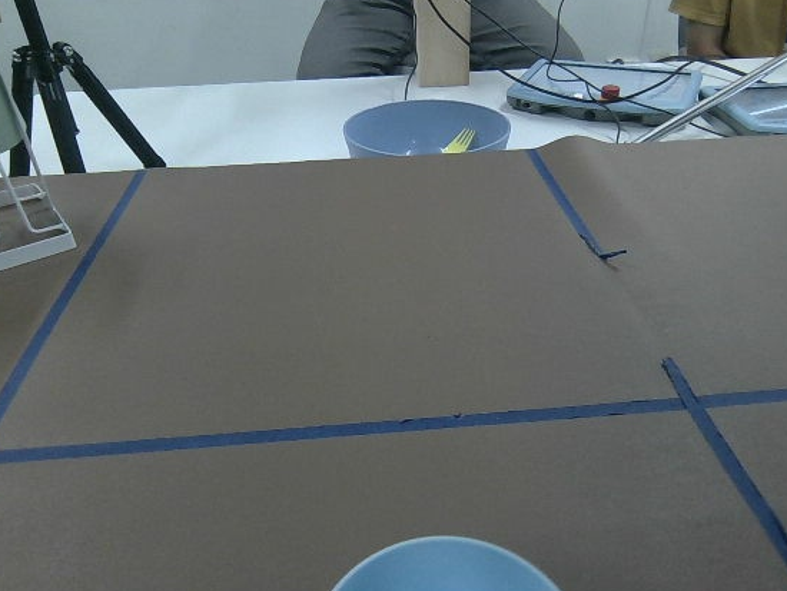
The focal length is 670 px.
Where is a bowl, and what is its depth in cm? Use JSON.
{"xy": [411, 128], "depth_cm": 84.8}
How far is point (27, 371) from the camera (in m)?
0.418
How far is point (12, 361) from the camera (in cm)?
42.7
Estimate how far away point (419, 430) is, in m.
0.370
